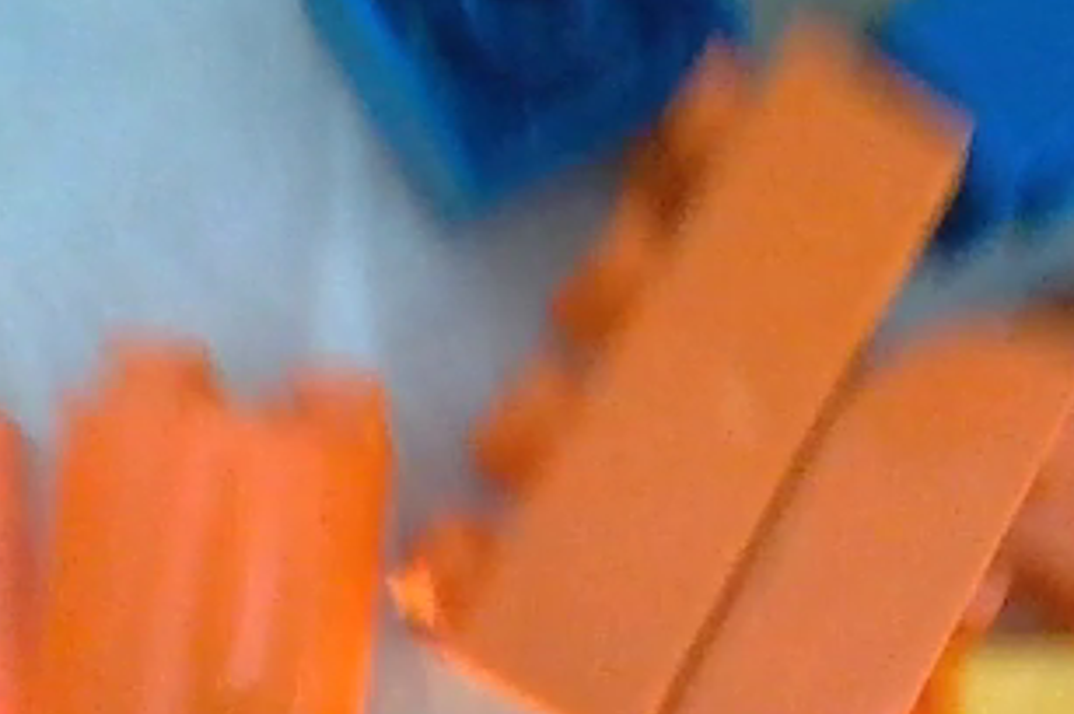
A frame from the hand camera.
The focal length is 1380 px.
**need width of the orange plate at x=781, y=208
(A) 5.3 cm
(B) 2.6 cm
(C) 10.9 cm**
B

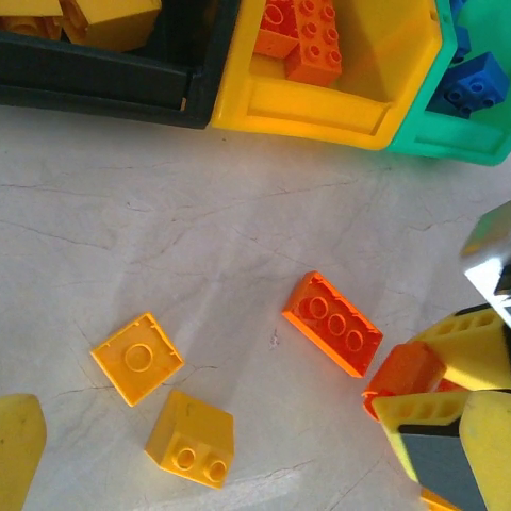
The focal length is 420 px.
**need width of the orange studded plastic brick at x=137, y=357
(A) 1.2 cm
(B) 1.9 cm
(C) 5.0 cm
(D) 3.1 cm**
D

